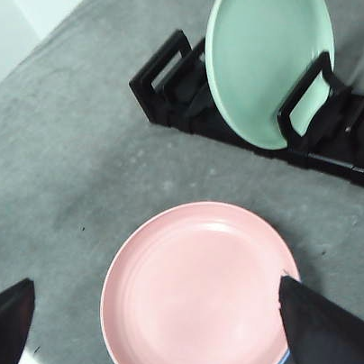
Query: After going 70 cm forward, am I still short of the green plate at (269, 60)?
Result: No
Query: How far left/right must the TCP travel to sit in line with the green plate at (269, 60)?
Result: 12.7 cm to the right
